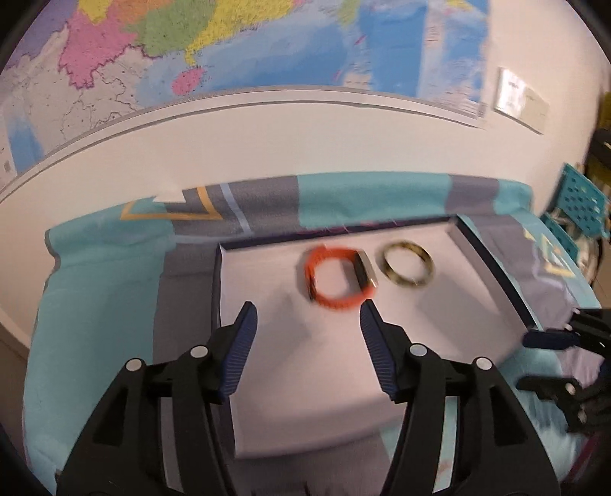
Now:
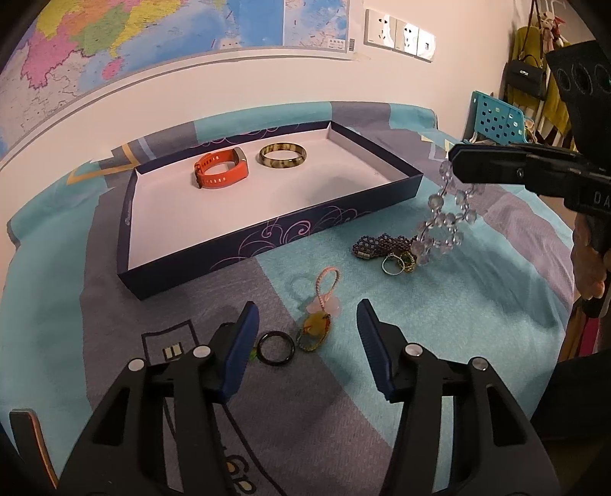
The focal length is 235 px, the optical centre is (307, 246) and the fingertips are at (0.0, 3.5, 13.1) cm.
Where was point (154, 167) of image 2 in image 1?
[246, 244]
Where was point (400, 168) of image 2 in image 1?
[519, 311]
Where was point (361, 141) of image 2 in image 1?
[485, 256]
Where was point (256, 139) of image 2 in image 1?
[377, 229]
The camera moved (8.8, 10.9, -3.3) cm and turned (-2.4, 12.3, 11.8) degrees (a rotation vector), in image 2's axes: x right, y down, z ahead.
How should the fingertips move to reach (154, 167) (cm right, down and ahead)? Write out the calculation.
Match in image 1: (246, 244)
Lens distortion: too large to triangulate
Depth by eye ≈ 24.0 cm
Right of the camera ≈ -19.4 cm
Down from the camera ≈ -10.0 cm
From the fingertips = (right, down, depth) − fingertips = (-19.4, -10.0, 24.0) − (0.0, 3.5, 13.1) = (-19.4, -13.5, 10.9) cm
Would the fingertips close on that exact spot? no
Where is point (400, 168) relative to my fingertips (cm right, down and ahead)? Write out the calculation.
Match in image 1: (519, 311)
Lens distortion: too large to triangulate
Depth by eye ≈ 25.4 cm
Right of the camera ≈ 11.0 cm
Down from the camera ≈ -9.3 cm
From the fingertips = (right, down, depth) − fingertips = (11.0, -9.3, 25.4) − (0.0, 3.5, 13.1) = (11.0, -12.8, 12.3) cm
Would the fingertips close on that exact spot? no
